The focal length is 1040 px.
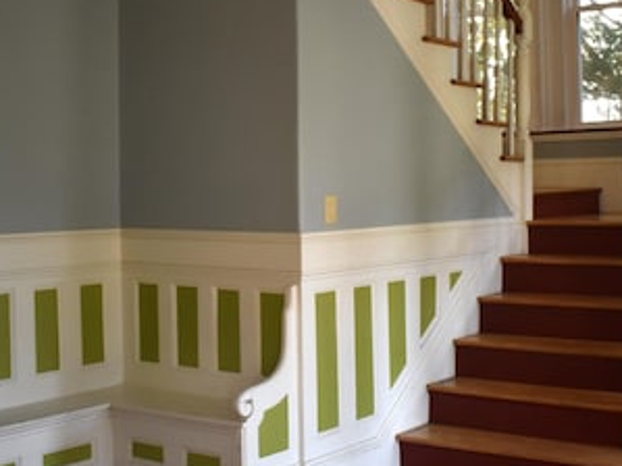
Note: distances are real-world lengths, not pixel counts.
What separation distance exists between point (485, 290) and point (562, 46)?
2418 mm

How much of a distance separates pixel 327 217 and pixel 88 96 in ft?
4.10

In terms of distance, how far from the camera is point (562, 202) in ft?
20.1

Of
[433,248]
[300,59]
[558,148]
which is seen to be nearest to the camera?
[300,59]

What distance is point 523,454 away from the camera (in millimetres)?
4406

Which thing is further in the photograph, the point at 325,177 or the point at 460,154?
the point at 460,154

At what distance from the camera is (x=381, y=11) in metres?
4.65

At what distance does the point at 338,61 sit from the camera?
4422 millimetres

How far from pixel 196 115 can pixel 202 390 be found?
1.19 meters

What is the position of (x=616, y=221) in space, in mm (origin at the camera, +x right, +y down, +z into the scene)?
(1634, -61, 5519)

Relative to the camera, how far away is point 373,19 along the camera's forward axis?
462 centimetres

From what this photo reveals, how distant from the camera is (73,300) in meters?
4.64

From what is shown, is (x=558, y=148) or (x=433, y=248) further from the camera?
(x=558, y=148)

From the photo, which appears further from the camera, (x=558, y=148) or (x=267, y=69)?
(x=558, y=148)

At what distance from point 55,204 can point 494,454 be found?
7.17ft

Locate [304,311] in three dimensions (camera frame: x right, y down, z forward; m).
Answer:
(-0.02, 0.32, 4.27)

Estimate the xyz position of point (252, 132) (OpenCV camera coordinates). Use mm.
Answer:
(-243, -423, 4361)

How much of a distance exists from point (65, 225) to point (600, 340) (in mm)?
2538

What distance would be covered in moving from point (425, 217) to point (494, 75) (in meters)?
1.07

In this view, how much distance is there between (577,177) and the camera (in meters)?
6.63

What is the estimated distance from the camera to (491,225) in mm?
5405

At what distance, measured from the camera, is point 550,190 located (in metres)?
6.34

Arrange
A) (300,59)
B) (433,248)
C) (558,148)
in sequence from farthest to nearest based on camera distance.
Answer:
(558,148) → (433,248) → (300,59)
